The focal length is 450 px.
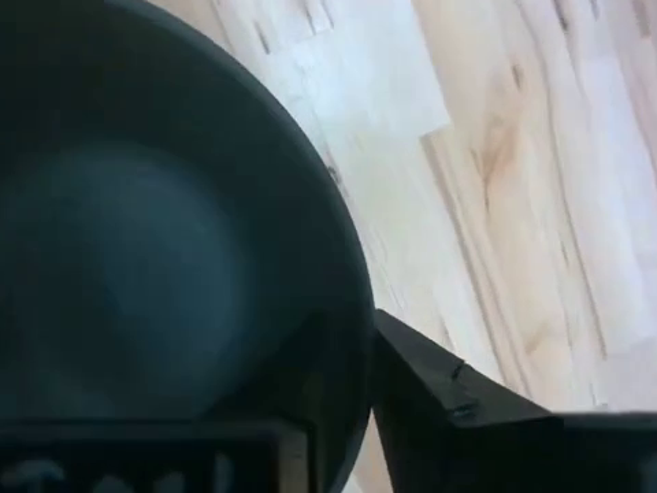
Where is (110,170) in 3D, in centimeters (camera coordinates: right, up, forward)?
(-6.8, 2.4, 13.4)

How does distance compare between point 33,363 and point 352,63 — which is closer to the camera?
point 33,363

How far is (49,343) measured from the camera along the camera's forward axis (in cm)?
13.4

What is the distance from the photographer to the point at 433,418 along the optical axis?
0.216 ft

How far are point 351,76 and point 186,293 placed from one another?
0.508 ft

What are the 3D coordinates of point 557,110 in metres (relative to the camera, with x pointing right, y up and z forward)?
(0.133, 0.080, 0.266)

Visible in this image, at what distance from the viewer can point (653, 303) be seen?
30.2 centimetres

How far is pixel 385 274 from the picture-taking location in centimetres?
26.2

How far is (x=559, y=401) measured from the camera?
0.986 ft

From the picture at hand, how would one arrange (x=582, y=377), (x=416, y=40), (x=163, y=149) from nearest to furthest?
(x=163, y=149), (x=416, y=40), (x=582, y=377)

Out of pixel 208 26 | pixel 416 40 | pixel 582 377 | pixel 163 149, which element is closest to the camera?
pixel 163 149

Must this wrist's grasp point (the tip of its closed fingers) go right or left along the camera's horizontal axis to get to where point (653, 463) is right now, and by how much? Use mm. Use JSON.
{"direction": "right", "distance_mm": 22}

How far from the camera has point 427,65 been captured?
0.810 feet

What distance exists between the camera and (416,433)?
0.073 metres

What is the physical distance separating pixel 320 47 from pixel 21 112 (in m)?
0.159

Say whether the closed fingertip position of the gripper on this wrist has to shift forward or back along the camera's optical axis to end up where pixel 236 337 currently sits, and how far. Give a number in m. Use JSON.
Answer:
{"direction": "forward", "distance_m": 0.039}

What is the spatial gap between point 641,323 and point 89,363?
328 mm

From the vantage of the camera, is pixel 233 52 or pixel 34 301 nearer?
pixel 34 301

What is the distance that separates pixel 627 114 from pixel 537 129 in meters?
0.059

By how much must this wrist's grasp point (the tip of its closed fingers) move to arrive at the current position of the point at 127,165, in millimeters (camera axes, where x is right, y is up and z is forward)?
(-67, 44, 25)

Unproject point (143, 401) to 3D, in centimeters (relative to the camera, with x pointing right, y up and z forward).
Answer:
(-6.2, -5.1, 14.3)

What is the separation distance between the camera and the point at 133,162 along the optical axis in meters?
0.135

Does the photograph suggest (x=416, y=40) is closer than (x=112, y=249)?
No

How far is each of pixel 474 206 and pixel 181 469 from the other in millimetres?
254

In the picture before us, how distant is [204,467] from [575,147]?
0.295 meters

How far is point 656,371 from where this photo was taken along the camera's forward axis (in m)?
0.312

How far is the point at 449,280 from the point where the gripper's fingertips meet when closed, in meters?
0.175
